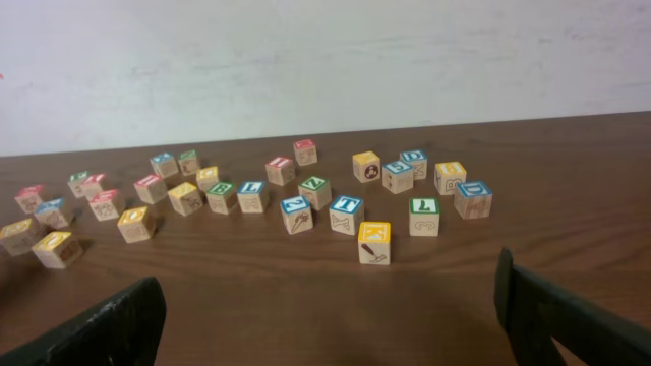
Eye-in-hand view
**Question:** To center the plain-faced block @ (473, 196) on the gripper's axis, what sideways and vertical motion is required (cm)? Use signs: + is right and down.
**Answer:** (+16.1, +9.0)

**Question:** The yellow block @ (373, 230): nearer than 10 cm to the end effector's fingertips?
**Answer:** No.

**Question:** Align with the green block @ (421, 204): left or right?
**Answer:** right

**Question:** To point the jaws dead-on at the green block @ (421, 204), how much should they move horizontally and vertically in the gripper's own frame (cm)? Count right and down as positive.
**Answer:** (+10.4, +9.7)

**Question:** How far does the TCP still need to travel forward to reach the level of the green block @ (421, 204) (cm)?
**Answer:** 23.7

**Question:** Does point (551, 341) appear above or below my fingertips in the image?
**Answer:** Below.

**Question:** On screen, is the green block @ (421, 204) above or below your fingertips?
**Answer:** Above.

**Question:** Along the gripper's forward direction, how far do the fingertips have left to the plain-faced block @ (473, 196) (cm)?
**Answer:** 24.4

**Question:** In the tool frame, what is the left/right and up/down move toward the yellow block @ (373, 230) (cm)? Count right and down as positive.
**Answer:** (+4.9, +10.7)

